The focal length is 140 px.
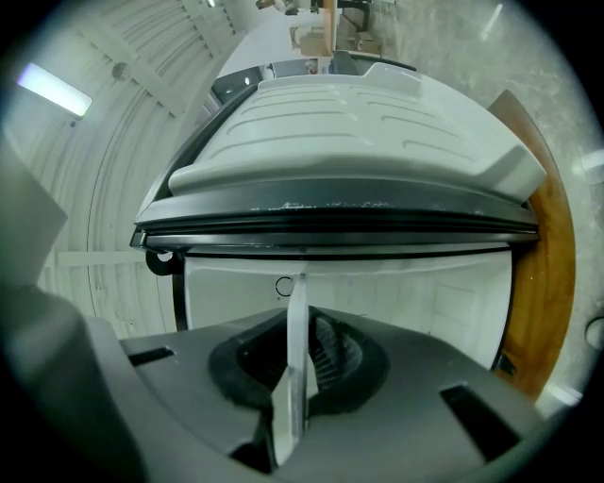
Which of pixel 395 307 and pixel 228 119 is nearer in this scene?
pixel 228 119

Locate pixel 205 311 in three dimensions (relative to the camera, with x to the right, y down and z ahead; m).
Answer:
(-0.112, 0.084, 0.138)

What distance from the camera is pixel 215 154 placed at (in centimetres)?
11.7

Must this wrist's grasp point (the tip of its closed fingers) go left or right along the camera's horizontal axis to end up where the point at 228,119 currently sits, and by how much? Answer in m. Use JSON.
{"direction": "left", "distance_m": 0.097}

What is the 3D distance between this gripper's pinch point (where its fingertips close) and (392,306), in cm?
30.7

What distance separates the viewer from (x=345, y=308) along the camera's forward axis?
302mm

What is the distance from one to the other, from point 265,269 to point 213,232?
6.1 cm

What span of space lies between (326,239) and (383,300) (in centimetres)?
30.4

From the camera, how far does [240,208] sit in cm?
8.1

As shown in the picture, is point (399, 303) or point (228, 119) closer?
point (228, 119)

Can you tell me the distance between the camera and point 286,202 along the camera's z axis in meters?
0.079

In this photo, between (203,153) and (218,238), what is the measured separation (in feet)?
0.335

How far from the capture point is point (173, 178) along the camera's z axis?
0.330 ft

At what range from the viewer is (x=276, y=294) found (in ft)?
1.056

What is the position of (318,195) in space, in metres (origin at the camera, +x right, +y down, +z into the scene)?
(0.010, -0.025, 0.079)

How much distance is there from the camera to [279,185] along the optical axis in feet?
0.269

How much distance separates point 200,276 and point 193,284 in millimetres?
12

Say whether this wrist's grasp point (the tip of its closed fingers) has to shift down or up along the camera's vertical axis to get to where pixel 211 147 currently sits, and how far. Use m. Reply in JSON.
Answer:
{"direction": "up", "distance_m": 0.153}

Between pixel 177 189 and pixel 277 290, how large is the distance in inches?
11.16

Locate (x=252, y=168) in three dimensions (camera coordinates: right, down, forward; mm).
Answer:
(-35, -51, 93)

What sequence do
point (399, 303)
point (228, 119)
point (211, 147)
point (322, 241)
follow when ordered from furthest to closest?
point (399, 303), point (228, 119), point (211, 147), point (322, 241)

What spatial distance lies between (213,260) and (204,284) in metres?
0.036

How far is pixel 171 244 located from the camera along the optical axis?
0.100 meters

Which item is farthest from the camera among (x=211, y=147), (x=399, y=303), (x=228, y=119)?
(x=399, y=303)

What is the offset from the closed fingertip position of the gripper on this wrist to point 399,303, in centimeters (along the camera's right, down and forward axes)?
(24.3, 9.9, 18.1)

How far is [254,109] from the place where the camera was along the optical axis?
159mm
